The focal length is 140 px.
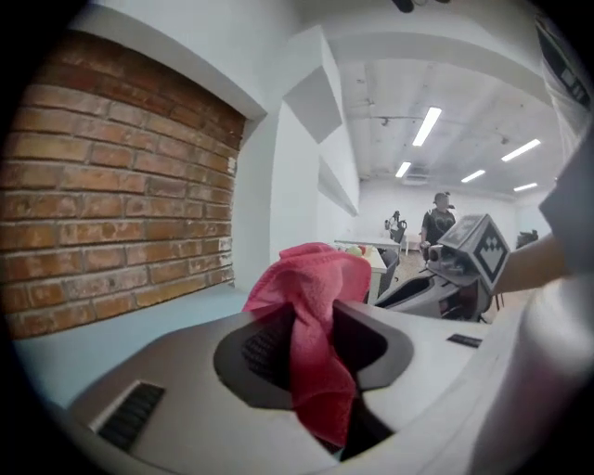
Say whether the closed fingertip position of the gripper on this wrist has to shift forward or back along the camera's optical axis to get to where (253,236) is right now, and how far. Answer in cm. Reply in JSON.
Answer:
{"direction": "forward", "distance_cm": 36.0}

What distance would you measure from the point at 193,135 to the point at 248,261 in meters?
0.465

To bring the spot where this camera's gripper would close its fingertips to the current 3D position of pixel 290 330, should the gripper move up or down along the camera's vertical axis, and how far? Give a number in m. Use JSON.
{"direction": "down", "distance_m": 0.022}

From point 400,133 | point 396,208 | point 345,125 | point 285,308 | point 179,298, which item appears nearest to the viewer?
point 285,308

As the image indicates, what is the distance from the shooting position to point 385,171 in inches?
160.67

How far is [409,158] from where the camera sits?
3.248 meters

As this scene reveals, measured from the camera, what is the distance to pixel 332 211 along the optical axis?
1.914 meters

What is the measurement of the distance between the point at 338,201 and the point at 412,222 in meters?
3.566

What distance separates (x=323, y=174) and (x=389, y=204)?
161.70 inches

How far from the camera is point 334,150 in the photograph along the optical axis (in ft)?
4.125

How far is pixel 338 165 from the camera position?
4.621 feet

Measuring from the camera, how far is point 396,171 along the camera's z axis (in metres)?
3.900

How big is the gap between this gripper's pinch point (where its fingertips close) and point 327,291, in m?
0.019

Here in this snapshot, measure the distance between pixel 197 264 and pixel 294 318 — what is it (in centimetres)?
44.3

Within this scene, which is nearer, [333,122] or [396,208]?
[333,122]

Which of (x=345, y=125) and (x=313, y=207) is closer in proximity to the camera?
(x=313, y=207)

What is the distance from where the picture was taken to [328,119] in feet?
1.999

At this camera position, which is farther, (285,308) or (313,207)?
(313,207)

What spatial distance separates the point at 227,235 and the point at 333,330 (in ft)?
1.686

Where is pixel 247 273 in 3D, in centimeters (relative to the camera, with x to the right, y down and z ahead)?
(-21.4, 14.8, 49.2)

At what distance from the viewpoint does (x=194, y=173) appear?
35.0cm

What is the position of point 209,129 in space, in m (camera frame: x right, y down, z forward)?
(-0.326, -0.358, 0.357)

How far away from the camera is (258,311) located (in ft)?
0.282

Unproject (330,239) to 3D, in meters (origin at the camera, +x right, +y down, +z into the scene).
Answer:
(0.355, 0.081, 1.860)

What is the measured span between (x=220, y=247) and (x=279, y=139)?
0.443 meters

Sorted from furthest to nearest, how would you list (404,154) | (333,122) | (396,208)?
(396,208)
(404,154)
(333,122)

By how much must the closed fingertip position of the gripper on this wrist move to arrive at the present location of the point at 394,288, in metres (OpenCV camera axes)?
(0.134, 0.034, 0.079)
